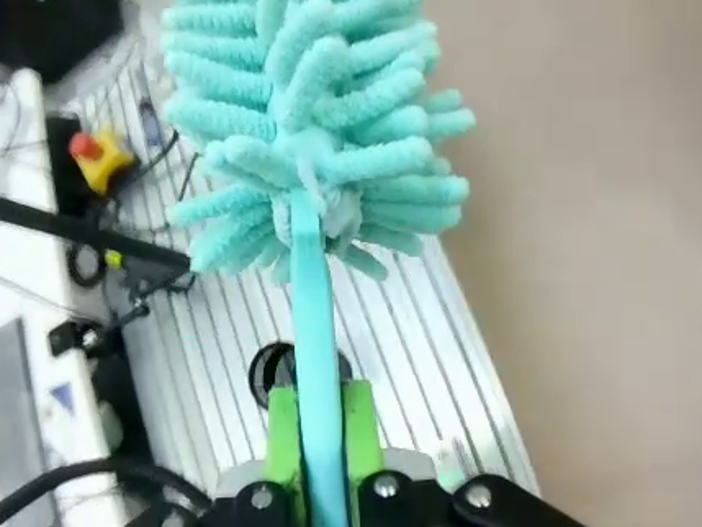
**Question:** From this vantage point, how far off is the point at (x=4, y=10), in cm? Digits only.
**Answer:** 165.2

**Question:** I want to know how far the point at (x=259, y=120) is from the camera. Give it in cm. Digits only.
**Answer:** 14.8

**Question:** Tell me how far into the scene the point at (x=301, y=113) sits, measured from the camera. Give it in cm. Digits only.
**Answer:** 13.9

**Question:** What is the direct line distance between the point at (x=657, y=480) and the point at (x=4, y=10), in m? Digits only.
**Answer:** 2.164

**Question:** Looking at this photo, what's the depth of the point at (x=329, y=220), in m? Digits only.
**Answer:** 0.149

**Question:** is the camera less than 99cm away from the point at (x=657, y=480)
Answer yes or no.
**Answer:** Yes

